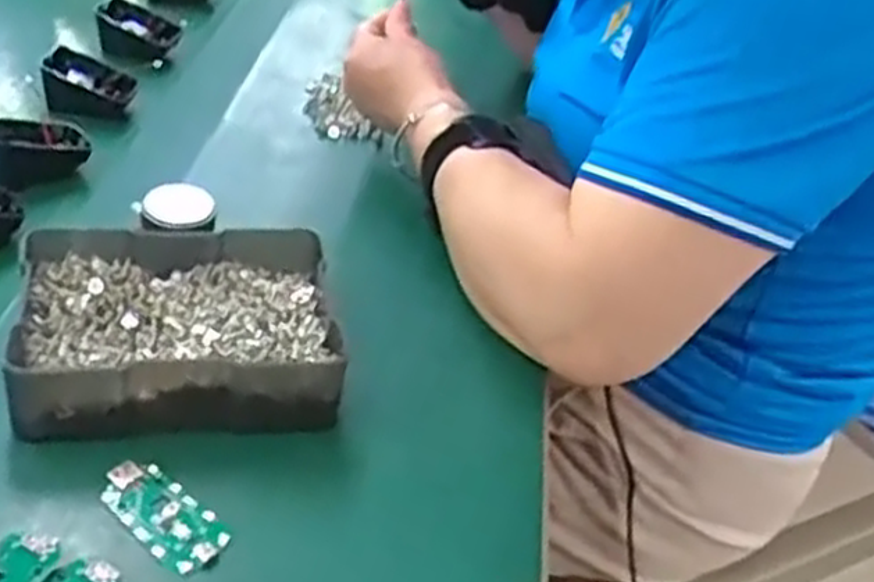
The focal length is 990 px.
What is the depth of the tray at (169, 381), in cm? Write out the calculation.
Opposite edges: (6, 346), (342, 346)
Physical span ≈ 17.8 cm
Span in the image = 342 − 6 = 336 px
Depth = focal length × physical span ÷ span in the image = 990 × 17.8 ÷ 336 = 52.4 cm
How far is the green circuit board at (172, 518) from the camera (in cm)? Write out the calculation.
Opposite edges: (108, 471), (215, 561)
Physical span ≈ 6.2 cm
Span in the image = √((215 − 108)² + (561 − 471)²) = 140 px
Depth = focal length × physical span ÷ span in the image = 990 × 6.2 ÷ 140 = 43.8 cm
